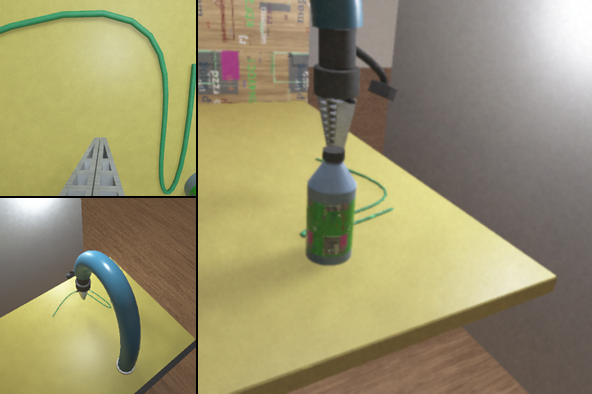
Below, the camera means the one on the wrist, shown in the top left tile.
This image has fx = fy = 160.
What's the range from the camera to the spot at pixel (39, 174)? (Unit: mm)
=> The camera is 242 millimeters from the spot at pixel (39, 174).
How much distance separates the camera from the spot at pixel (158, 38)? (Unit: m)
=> 0.166 meters from the camera.
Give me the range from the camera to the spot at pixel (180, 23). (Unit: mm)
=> Somewhere near 160 millimeters.
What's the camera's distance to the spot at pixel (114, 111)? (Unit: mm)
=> Roughly 198 millimeters from the viewpoint.
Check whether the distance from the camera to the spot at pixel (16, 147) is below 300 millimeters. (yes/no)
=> Yes.
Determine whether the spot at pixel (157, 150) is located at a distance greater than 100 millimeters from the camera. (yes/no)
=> Yes.
